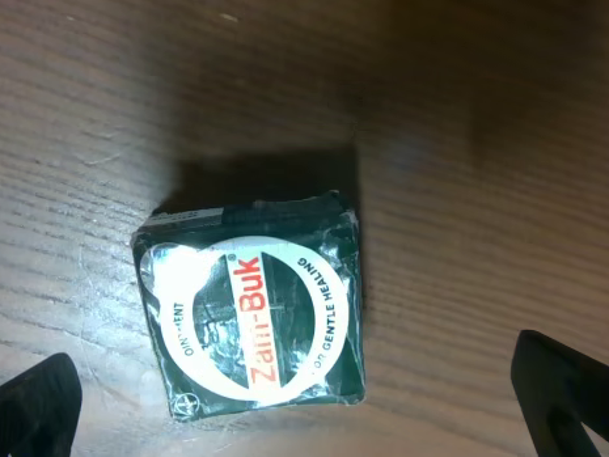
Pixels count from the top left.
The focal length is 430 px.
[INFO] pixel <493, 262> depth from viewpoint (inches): 6
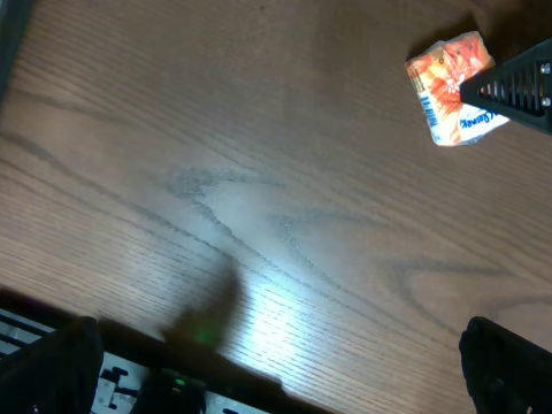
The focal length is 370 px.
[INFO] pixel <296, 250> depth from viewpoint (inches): 13
